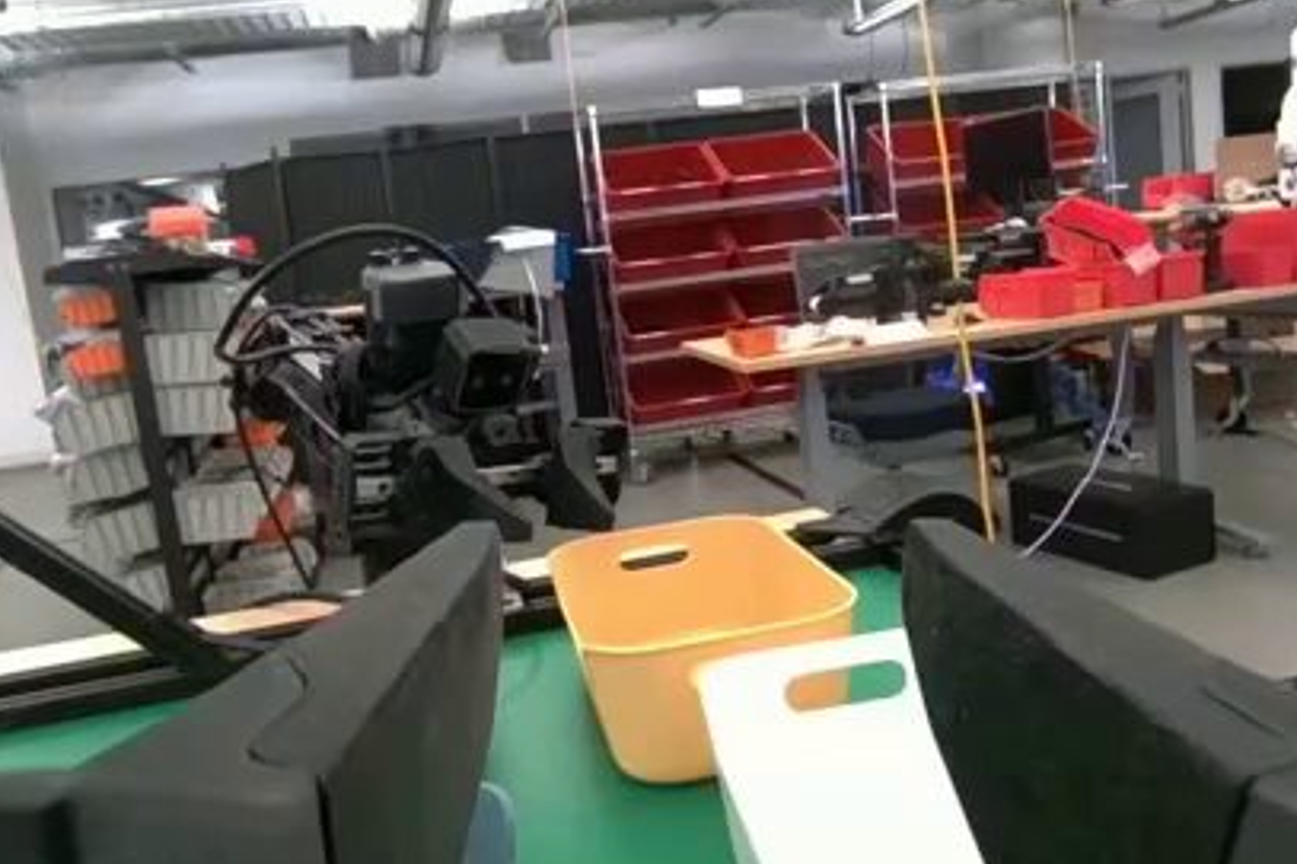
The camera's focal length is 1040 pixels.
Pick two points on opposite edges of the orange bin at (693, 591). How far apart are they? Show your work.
True size ≈ 14.1 cm
Edges: (584, 677), (853, 588)
Size in the image = √((853 - 584)² + (677 - 588)²) = 283 px
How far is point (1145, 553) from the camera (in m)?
2.733
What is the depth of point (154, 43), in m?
4.807
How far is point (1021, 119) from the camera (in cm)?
350.6
